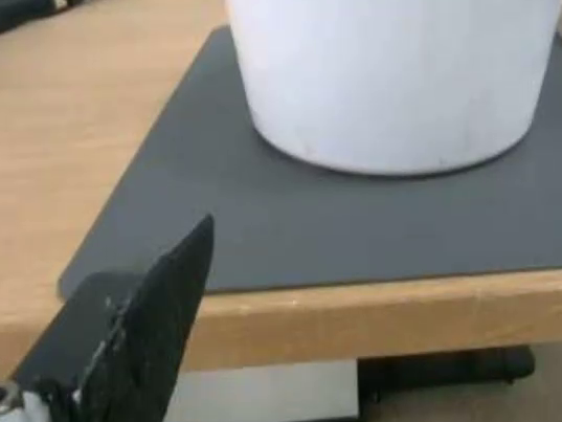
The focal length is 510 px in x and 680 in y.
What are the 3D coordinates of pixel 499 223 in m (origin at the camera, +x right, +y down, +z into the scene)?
(0.108, 0.004, 0.237)

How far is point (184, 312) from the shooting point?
0.12 meters

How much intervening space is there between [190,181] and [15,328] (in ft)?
0.35

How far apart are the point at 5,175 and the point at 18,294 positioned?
115mm

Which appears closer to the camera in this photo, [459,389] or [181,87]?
[181,87]

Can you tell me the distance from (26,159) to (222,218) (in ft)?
0.52

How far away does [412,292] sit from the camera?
212mm

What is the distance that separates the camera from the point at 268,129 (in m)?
0.31

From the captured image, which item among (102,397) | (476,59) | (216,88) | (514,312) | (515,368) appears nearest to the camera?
(102,397)

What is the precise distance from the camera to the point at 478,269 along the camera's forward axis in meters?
0.21

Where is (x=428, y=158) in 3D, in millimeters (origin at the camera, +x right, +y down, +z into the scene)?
(80, -22, 269)

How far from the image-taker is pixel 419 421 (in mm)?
1128

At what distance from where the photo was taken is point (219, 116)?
0.37 metres

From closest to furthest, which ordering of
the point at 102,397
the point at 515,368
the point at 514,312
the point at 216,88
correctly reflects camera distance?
the point at 102,397 → the point at 514,312 → the point at 216,88 → the point at 515,368

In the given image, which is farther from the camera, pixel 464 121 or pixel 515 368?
pixel 515 368

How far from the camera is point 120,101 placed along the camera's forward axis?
0.42 meters

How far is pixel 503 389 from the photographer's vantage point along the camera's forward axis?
3.826 feet

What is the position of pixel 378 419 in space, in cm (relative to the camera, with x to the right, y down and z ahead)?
(22.8, 36.4, 115.5)

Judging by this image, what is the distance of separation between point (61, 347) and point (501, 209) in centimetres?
21.6

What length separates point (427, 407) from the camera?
1157 mm

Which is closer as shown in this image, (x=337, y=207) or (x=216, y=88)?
(x=337, y=207)

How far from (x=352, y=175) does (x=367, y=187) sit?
0.01m

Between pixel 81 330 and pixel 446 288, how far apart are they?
15.9 cm
